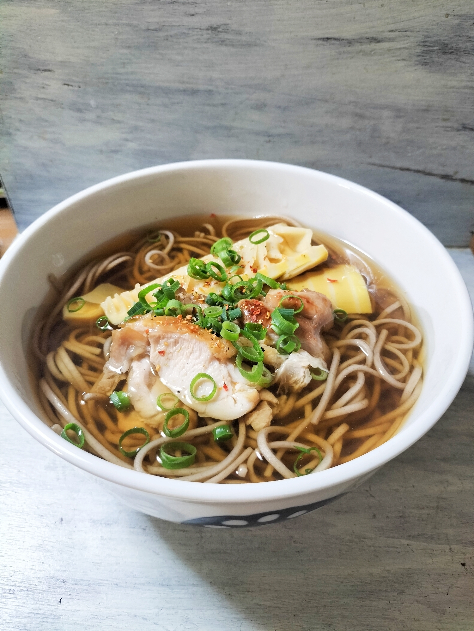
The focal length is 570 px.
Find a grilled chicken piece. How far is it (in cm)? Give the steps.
Location: (182, 364)
Opposite edges: (112, 333), (258, 397)
Size in the image = sqrt((258 - 112)^2 + (397 - 333)^2) = 159 px
True size: about 6.1 cm
Depth = focal length * true size / size in the image = 570 * 6.1 / 159 = 21.9 cm
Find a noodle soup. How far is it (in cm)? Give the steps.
Location: (228, 350)
Opposite edges: (32, 347), (421, 354)
Size in the image = sqrt((421 - 32)^2 + (354 - 347)^2) = 389 px
True size: about 15.4 cm
Depth = focal length * true size / size in the image = 570 * 15.4 / 389 = 22.6 cm
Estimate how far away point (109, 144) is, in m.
0.284
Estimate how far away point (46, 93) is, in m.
0.265
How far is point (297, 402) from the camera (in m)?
0.226
